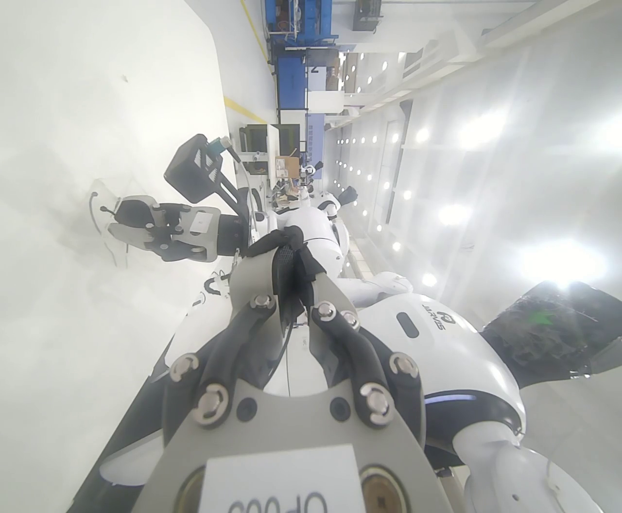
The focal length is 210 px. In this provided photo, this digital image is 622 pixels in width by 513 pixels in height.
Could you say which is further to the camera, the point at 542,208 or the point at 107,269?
the point at 542,208

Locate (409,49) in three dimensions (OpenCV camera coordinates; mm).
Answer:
(2147, -3974, 4200)

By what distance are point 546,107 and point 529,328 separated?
4483mm

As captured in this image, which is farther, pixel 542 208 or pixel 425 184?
pixel 425 184

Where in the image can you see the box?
(104, 221)

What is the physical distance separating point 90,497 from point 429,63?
6.518 metres

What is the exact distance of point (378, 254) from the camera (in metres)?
6.257

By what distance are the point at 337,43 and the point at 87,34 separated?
18.408ft

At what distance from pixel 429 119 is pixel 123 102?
6.125 metres

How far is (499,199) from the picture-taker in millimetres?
3606

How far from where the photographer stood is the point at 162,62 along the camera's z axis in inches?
15.73

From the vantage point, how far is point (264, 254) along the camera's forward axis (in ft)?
0.394

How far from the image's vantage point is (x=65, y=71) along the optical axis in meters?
0.236

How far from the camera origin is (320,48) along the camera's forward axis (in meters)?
4.516

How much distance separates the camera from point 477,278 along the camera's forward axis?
400.8cm

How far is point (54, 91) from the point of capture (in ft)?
0.737

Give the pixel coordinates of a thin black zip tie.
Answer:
[289,330]

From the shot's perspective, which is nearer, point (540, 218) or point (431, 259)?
point (540, 218)

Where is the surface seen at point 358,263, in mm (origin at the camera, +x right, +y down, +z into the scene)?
(1717, 240, 6260)
